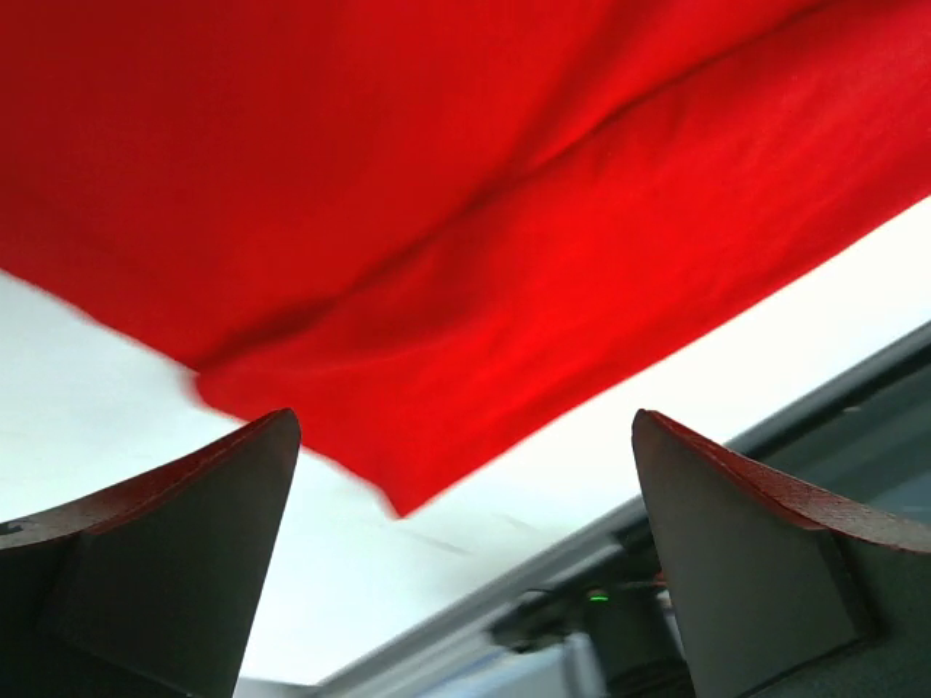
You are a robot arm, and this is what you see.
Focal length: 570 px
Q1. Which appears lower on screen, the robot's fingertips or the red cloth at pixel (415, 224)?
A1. the robot's fingertips

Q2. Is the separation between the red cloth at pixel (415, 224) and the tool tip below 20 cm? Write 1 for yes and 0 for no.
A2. 1

